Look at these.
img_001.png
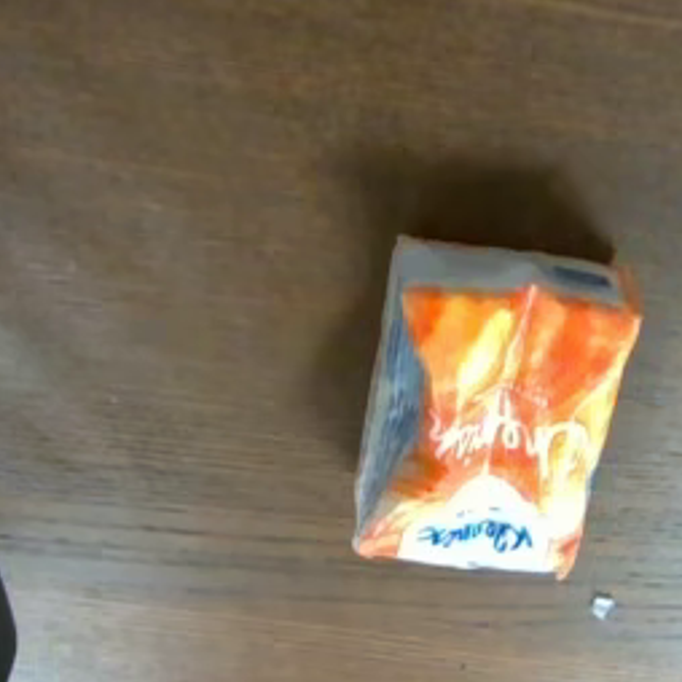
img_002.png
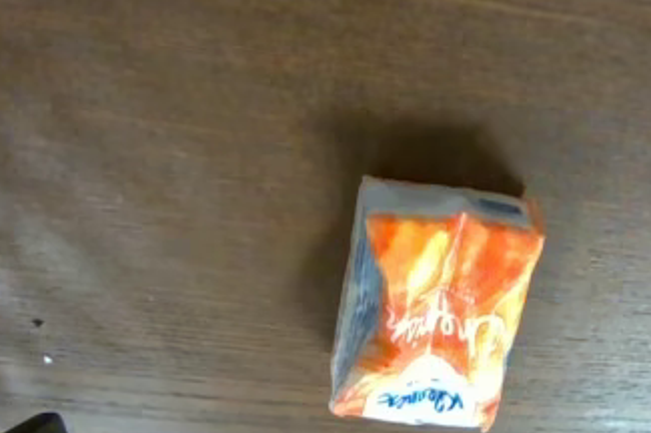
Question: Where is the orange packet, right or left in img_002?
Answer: Right.

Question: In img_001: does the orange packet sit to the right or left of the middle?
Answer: Right.

